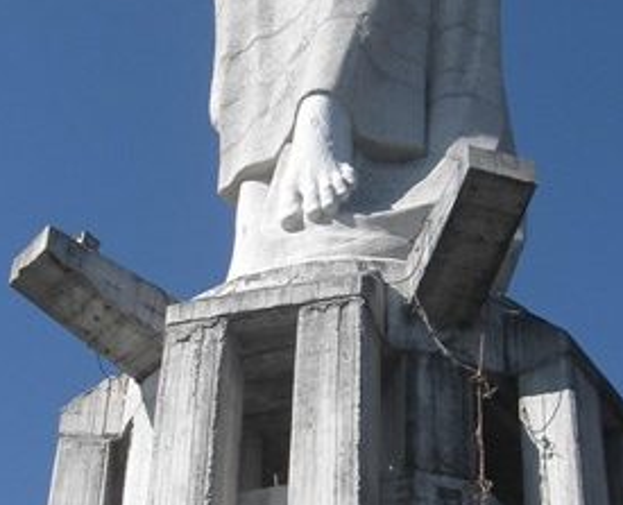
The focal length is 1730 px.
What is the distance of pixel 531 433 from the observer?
10605mm

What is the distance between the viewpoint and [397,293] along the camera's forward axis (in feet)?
35.3

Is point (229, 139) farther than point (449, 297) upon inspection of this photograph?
Yes

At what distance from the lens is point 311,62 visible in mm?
12481

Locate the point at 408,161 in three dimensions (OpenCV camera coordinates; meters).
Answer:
(0.70, -0.65, 12.48)

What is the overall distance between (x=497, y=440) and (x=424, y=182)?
1.88 metres

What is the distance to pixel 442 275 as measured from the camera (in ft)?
34.8

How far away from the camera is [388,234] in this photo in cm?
1156

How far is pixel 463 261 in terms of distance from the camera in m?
10.5

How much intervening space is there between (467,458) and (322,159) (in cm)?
263

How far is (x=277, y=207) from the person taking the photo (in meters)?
12.0

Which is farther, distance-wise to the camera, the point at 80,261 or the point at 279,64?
the point at 279,64

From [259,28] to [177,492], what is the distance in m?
4.66

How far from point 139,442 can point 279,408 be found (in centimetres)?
95

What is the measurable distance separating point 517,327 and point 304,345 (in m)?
1.62

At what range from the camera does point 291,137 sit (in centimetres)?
1233

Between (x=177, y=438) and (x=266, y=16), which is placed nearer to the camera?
(x=177, y=438)

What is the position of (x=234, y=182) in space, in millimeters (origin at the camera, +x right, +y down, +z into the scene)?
(-563, -512, 12692)

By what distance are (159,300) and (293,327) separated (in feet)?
3.82

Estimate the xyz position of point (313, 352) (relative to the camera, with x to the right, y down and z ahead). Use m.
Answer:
(0.01, 0.58, 10.05)

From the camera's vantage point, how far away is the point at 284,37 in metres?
13.0
